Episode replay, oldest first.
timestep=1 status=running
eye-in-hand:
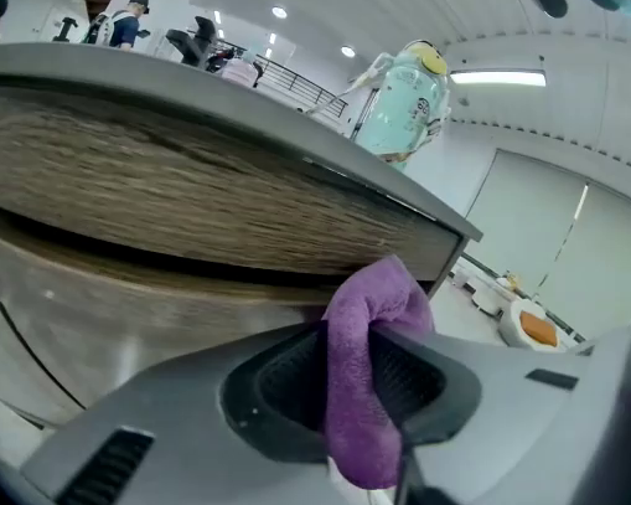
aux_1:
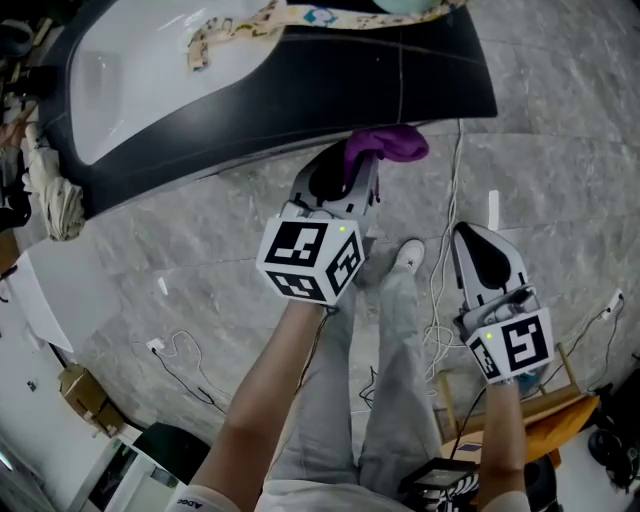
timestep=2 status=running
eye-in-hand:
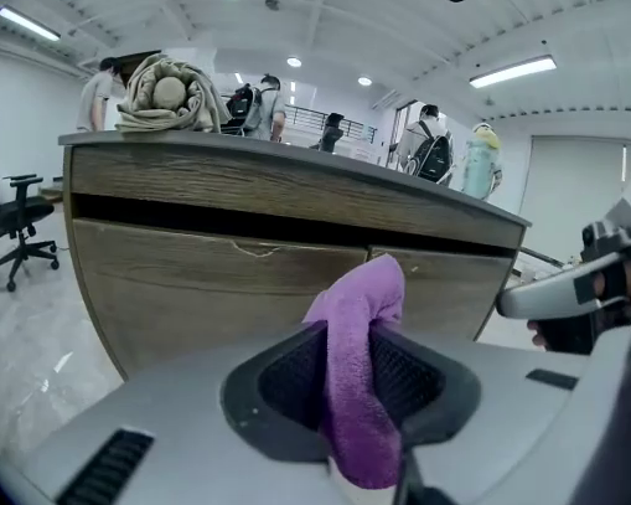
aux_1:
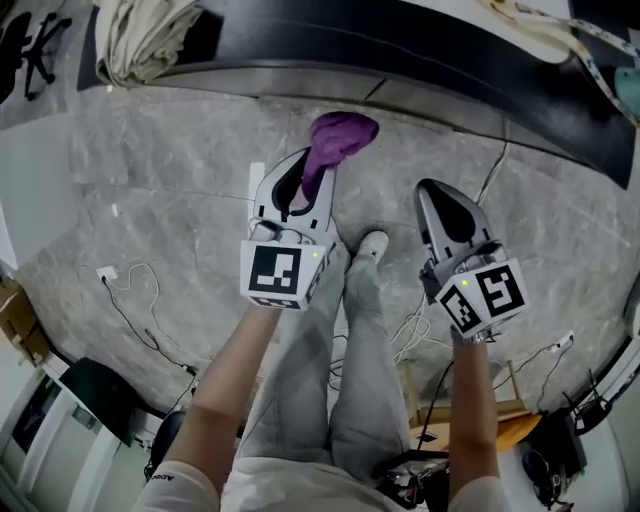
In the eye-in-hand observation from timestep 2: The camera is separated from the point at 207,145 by 6 inches.
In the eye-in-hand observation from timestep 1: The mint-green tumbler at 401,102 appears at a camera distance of 6 inches.
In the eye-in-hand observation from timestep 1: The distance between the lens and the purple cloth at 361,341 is 4 inches.
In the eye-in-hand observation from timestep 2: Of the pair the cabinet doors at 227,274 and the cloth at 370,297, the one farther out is the cabinet doors.
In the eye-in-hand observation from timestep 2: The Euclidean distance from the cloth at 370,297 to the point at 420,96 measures 153 inches.
